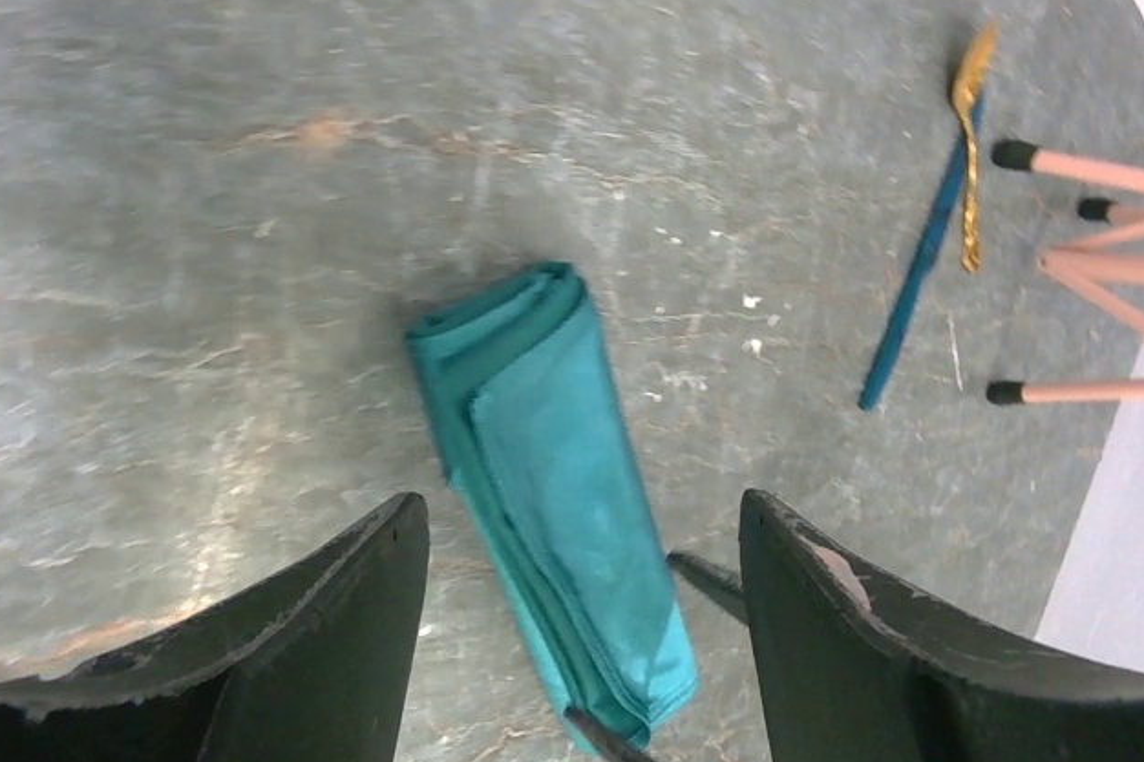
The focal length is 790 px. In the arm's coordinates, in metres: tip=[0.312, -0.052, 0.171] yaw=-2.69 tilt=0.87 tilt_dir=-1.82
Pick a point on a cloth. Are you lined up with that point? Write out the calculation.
Cloth: pixel (510, 357)
Spot straight below the gripper: (298, 365)
Offset right in the image ≈ 0.069 m
Offset up in the image ≈ -0.001 m
Image right, in the arm's axes = (cos(yaw), sin(yaw)) = (cos(-2.69), sin(-2.69)) = (-0.900, -0.436)
Image up, in the arm's axes = (-sin(yaw), cos(yaw)) = (0.436, -0.900)
Move = offset right × image right + offset up × image up = 0.069 × (-0.900, -0.436) + (-0.001) × (0.436, -0.900) = (-0.063, -0.029) m
Target = tip + move = (0.312, -0.052) + (-0.063, -0.029) = (0.249, -0.081) m
Length of the move = √((-0.063)² + (-0.029)²) = 0.069 m
Lined up (within 0.02 m)? 0.069 ≥ 0.02, so no
